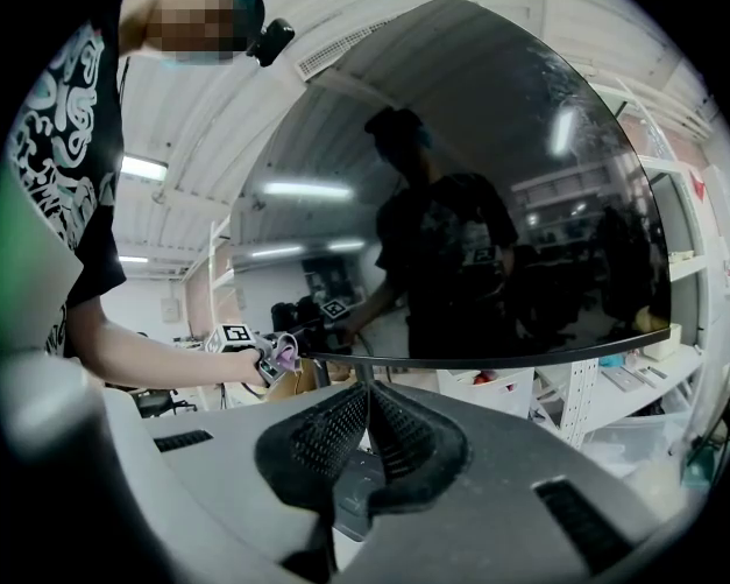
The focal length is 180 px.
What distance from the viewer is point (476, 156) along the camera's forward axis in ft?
0.491

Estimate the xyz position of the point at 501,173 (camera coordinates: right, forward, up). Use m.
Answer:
(0.146, 0.138, 0.128)

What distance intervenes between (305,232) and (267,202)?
0.256 m

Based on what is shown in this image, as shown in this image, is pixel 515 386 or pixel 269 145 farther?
pixel 269 145

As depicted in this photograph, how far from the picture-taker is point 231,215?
2.631ft

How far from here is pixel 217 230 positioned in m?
1.204

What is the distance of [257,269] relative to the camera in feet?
1.872

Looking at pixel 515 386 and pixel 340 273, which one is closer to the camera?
pixel 340 273

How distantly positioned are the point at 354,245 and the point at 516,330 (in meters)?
0.251

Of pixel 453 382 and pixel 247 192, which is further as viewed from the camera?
pixel 247 192

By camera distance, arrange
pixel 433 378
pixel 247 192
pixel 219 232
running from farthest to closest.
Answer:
pixel 219 232 > pixel 433 378 > pixel 247 192

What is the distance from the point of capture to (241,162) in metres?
1.572

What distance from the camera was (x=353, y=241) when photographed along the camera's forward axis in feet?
0.922

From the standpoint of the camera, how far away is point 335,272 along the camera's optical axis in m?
0.317

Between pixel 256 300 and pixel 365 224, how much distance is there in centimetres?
56.8

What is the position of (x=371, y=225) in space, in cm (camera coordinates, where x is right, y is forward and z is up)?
(1.0, 25.4, 10.0)

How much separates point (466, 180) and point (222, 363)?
444 millimetres

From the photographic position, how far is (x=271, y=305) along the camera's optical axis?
530 millimetres

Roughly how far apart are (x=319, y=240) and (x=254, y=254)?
40.5 cm

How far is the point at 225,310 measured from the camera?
4.150 feet

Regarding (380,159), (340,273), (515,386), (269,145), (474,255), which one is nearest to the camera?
(474,255)

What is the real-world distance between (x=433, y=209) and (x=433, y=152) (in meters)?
0.077

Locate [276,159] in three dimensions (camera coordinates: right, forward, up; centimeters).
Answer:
(-26.3, 41.7, 39.3)
